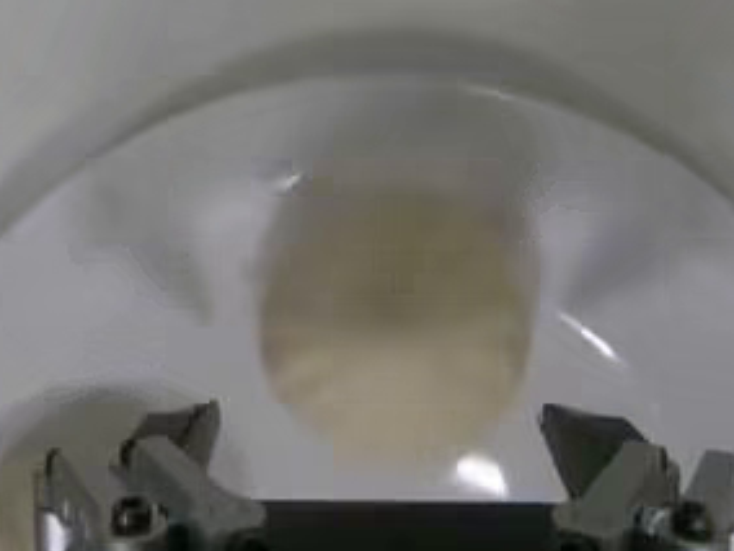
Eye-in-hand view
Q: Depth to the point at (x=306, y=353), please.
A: 10.6 in
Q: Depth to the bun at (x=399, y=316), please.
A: 10.6 in
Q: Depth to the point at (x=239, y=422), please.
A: 10.5 in
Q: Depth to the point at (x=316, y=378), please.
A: 10.6 in
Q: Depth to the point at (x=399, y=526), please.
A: 6.4 in
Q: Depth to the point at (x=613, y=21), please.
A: 11.1 in
